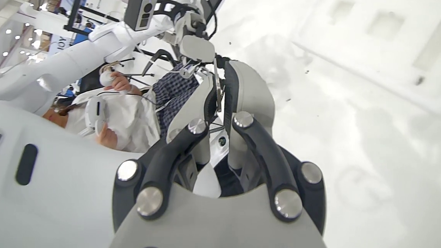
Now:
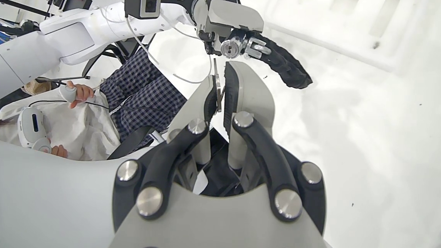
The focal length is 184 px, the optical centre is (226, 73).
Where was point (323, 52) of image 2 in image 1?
[355, 80]
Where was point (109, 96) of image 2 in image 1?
[158, 95]
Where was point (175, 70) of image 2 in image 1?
hidden
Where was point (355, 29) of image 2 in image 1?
[395, 58]
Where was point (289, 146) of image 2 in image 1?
hidden
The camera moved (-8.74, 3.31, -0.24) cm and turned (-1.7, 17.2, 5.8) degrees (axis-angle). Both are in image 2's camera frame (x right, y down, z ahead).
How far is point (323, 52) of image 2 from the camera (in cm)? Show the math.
Match in image 1: (355, 80)
Lens distortion: too large to triangulate
Estimated depth: about 43.5 cm
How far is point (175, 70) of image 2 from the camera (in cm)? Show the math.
Match in image 1: hidden, so can't triangulate
Estimated depth: about 66.0 cm
